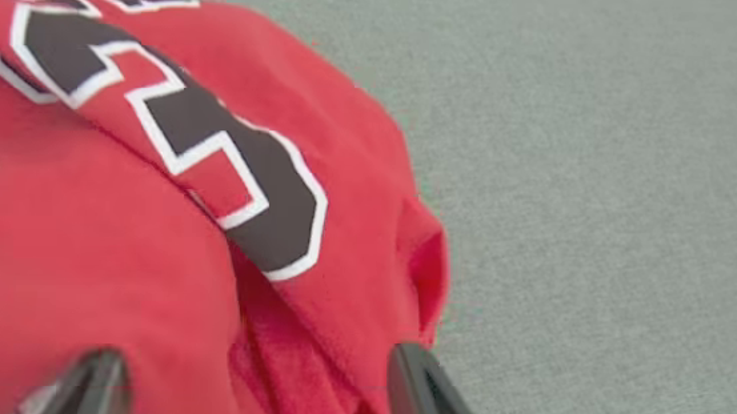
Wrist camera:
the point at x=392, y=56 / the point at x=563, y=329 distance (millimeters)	149
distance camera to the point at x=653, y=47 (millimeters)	411
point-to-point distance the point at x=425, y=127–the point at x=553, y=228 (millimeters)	72
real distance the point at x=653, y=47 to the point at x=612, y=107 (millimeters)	70
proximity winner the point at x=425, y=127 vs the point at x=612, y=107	point at x=425, y=127
